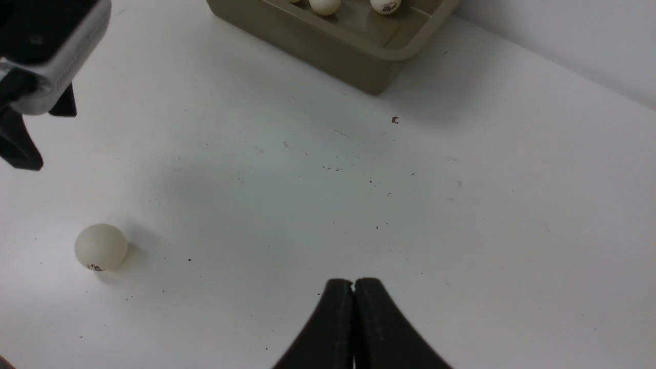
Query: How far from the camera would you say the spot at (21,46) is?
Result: It's about 9.9 in away.
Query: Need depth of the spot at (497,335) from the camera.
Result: The spot at (497,335) sits about 16.5 in away.
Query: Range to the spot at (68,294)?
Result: Around 16.0 in.
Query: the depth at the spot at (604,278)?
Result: It's about 17.9 in away.
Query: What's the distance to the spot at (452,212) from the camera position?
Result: 18.7 in from the camera.
